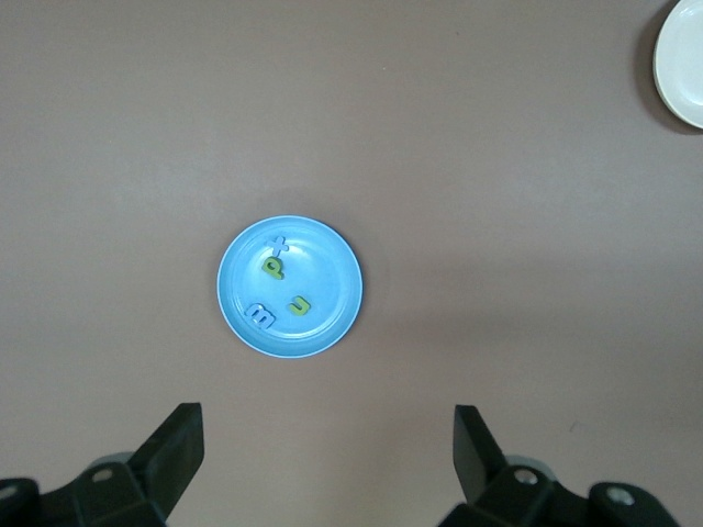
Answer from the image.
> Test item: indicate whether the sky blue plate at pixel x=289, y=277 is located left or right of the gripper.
Left
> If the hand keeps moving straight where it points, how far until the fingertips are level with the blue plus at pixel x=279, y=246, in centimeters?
43.6 centimeters
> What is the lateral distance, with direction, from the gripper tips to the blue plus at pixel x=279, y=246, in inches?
3.8 inches left
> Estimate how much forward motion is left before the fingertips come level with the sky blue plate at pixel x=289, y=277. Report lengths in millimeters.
441 millimeters
